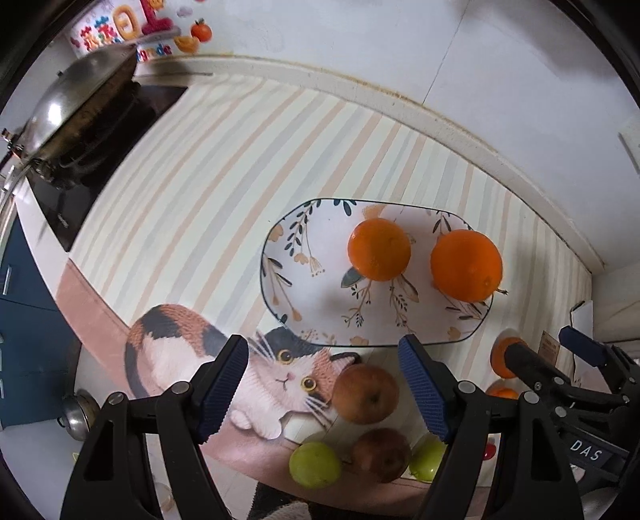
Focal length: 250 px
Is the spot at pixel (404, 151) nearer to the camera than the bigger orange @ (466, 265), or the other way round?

the bigger orange @ (466, 265)

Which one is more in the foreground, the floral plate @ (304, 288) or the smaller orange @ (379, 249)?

the smaller orange

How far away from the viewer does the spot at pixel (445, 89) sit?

~0.250 m

